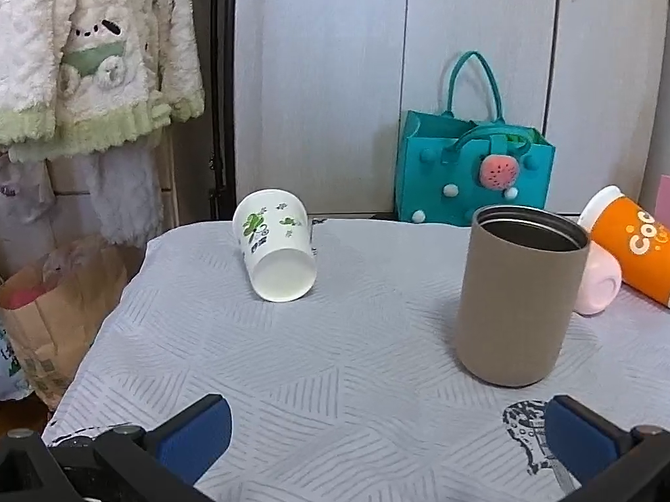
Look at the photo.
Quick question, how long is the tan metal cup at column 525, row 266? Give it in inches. I'd say 4.6 inches.
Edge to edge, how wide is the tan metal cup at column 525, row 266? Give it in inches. I'd say 2.8 inches.
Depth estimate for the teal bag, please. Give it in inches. Around 34.8 inches.
